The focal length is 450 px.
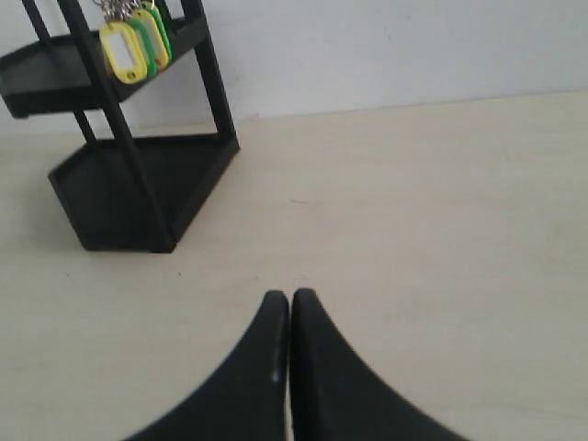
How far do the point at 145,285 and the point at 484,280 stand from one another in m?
0.29

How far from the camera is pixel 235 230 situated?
47.1 cm

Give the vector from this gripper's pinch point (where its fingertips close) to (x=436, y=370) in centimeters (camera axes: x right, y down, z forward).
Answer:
(9.5, 8.0, 18.0)

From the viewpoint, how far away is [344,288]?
374mm

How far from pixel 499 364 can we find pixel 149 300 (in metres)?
0.28

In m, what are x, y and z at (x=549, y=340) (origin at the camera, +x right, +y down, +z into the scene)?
(0.171, 0.093, 0.304)

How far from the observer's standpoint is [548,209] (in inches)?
16.32

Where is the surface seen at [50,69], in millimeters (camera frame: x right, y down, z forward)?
(-243, -132, 458)

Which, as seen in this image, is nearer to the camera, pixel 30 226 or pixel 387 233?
pixel 387 233

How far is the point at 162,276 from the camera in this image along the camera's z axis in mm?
428

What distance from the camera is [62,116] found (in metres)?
0.79

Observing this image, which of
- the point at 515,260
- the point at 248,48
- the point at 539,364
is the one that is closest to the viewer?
the point at 539,364

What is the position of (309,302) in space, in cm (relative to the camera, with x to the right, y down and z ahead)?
(0.4, 2.4, 10.6)

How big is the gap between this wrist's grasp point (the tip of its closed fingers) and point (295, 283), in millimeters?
271

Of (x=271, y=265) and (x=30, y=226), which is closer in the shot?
(x=271, y=265)

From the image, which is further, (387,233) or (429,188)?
(429,188)

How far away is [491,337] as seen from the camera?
1.030ft

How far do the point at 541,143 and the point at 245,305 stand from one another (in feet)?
1.23

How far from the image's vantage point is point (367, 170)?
1.720ft

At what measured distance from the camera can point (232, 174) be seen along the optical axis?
0.57 meters

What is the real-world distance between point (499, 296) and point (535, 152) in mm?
226

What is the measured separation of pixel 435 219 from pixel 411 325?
131 mm

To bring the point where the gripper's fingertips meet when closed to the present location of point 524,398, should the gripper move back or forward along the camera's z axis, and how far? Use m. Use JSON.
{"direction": "forward", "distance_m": 0.155}

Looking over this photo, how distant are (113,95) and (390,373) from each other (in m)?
0.30

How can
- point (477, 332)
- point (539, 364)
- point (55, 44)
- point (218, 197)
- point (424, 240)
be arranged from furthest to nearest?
1. point (55, 44)
2. point (218, 197)
3. point (424, 240)
4. point (477, 332)
5. point (539, 364)

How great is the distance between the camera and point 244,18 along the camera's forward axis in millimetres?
625

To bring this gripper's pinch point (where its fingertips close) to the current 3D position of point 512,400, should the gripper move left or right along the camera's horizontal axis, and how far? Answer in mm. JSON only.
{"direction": "right", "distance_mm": 133}
